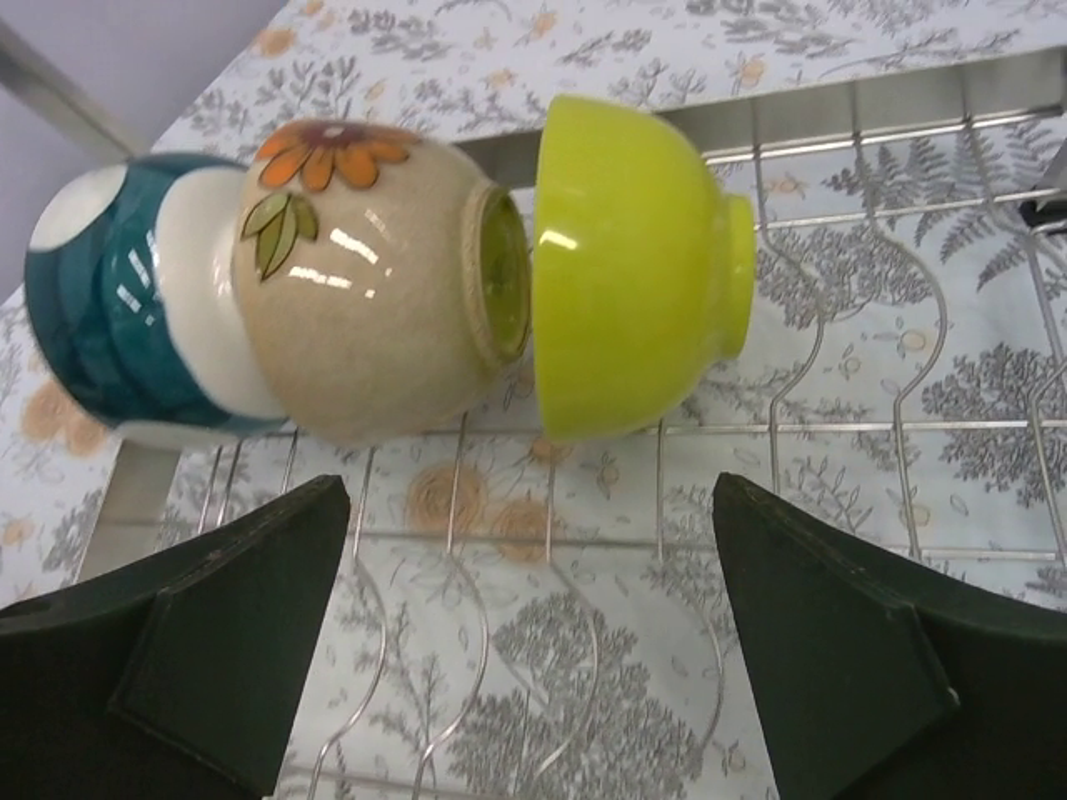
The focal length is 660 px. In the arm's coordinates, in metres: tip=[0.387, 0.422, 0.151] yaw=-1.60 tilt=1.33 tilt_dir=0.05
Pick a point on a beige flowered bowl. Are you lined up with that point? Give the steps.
Beige flowered bowl: pixel (384, 259)
Spot straight below the gripper: (626, 588)
Offset right in the image ≈ -0.040 m
Offset up in the image ≈ 0.069 m
Image right, in the arm's axes = (cos(yaw), sin(yaw)) = (cos(-1.60), sin(-1.60)) = (-0.029, -1.000)
Image up, in the arm's axes = (-sin(yaw), cos(yaw)) = (1.000, -0.029)
Move = offset right × image right + offset up × image up = -0.040 × (-0.029, -1.000) + 0.069 × (1.000, -0.029) = (0.070, 0.038) m
Goal = tip + move = (0.387, 0.422) + (0.070, 0.038) = (0.457, 0.460) m
Length of the move = √(0.070² + 0.038²) = 0.080 m
Lined up (within 0.02 m)? 0.080 ≥ 0.02, so no
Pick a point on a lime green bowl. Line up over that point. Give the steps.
Lime green bowl: pixel (642, 249)
Spot straight below the gripper: (626, 588)
Offset right in the image ≈ 0.031 m
Offset up in the image ≈ 0.062 m
Image right, in the arm's axes = (cos(yaw), sin(yaw)) = (cos(-1.60), sin(-1.60)) = (-0.029, -1.000)
Image up, in the arm's axes = (-sin(yaw), cos(yaw)) = (1.000, -0.029)
Move = offset right × image right + offset up × image up = 0.031 × (-0.029, -1.000) + 0.062 × (1.000, -0.029) = (0.061, -0.033) m
Goal = tip + move = (0.387, 0.422) + (0.061, -0.033) = (0.448, 0.389) m
Length of the move = √(0.061² + (-0.033)²) = 0.069 m
Lined up before moving (within 0.02 m)? 0.069 ≥ 0.02, so no
